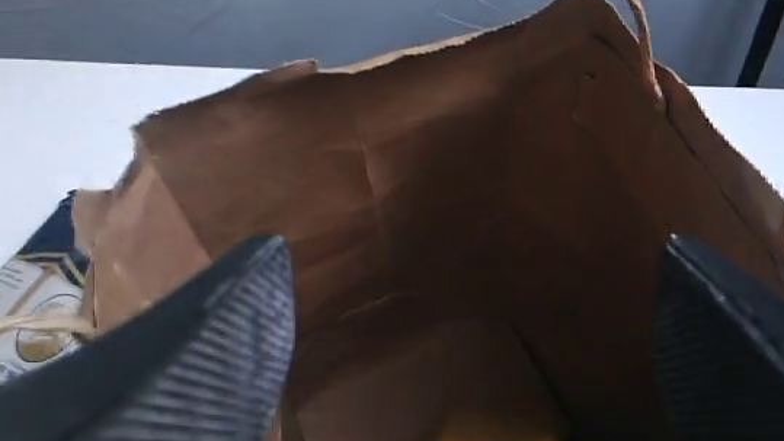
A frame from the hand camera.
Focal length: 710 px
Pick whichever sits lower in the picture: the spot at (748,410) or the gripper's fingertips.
the spot at (748,410)

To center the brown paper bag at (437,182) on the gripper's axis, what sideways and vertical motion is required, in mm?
left: 12 mm, down: 72 mm

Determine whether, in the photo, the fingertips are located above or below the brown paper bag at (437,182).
below

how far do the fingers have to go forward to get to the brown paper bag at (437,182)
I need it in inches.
8.3 in

